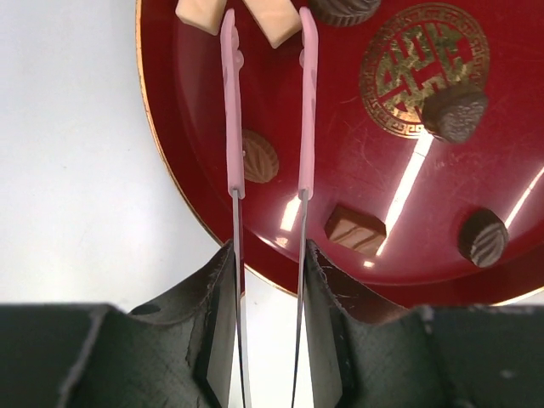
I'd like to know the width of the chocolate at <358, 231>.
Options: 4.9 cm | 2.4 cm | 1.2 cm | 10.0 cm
2.4 cm
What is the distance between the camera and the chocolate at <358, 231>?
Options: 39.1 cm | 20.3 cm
20.3 cm
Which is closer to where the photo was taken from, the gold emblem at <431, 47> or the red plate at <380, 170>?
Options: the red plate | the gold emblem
the gold emblem
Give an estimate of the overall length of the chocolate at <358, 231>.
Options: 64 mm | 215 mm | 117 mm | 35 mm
35 mm
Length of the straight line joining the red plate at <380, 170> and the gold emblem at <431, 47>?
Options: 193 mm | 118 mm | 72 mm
72 mm
